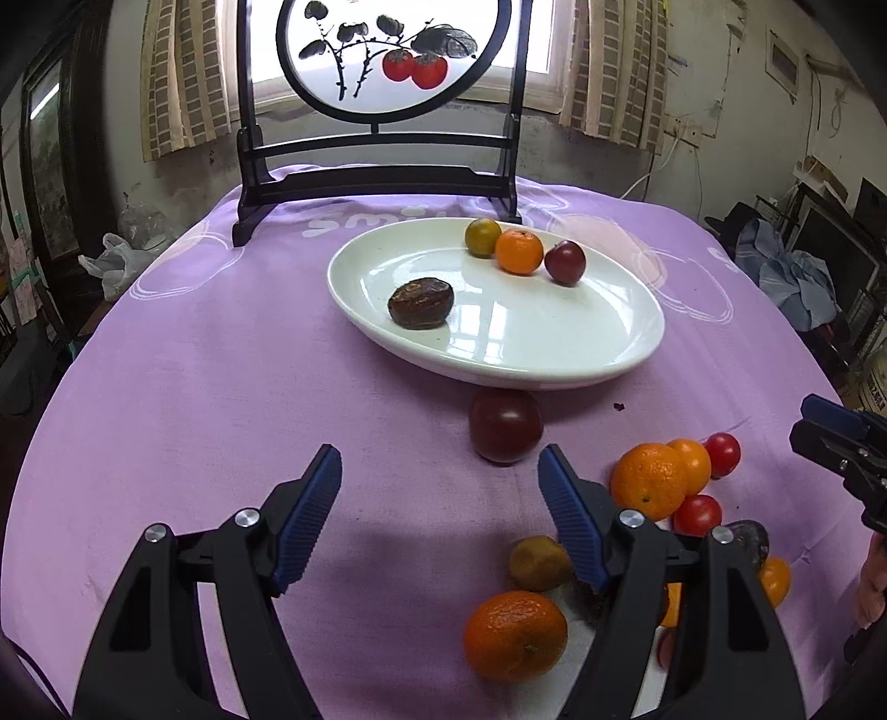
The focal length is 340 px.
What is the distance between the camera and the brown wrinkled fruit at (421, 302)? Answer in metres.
0.211 metres

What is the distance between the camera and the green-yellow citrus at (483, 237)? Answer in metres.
0.305 metres

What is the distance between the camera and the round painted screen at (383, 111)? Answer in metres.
0.316 metres

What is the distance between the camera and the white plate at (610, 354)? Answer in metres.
0.231 metres

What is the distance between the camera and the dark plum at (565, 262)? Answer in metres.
0.281 metres

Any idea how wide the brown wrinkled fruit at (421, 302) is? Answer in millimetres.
43 millimetres

